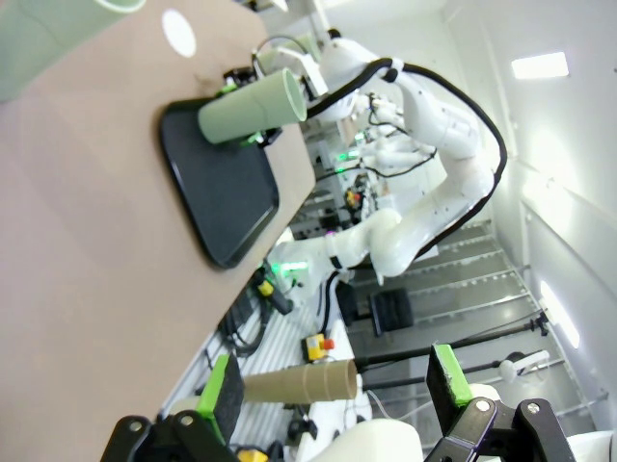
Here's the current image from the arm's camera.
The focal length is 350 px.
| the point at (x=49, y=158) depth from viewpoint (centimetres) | 25.9 |
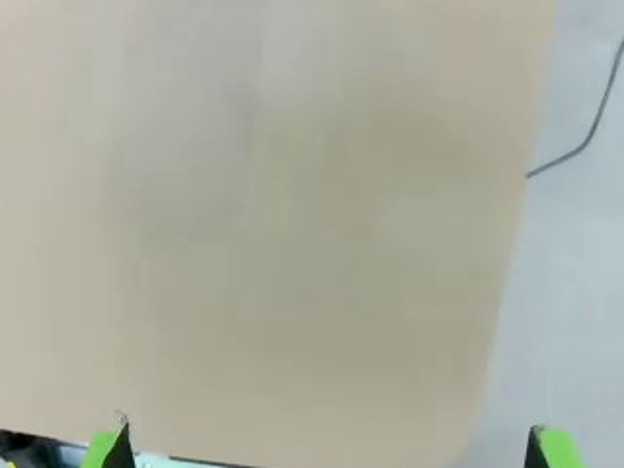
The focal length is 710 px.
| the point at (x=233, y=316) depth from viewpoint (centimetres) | 48.3 |
